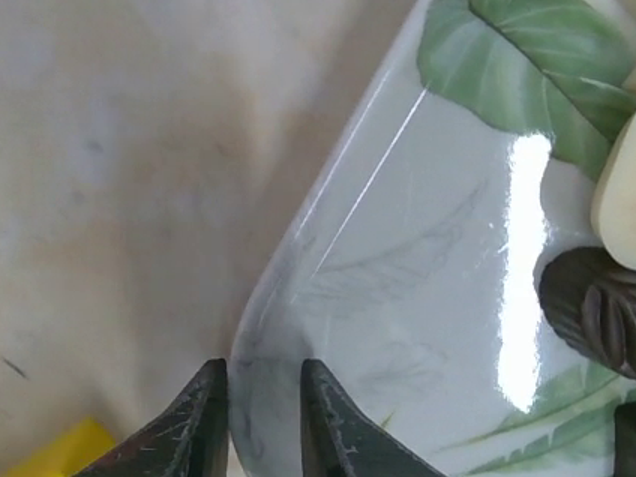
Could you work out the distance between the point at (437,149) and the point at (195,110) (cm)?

approx. 5.2 centimetres

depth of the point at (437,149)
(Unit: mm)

approx. 141 millimetres

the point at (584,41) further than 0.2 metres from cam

no

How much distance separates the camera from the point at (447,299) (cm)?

approx. 14.7 centimetres

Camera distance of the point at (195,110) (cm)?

approx. 13.9 centimetres

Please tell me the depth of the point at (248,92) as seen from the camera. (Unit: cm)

approx. 14.0 centimetres

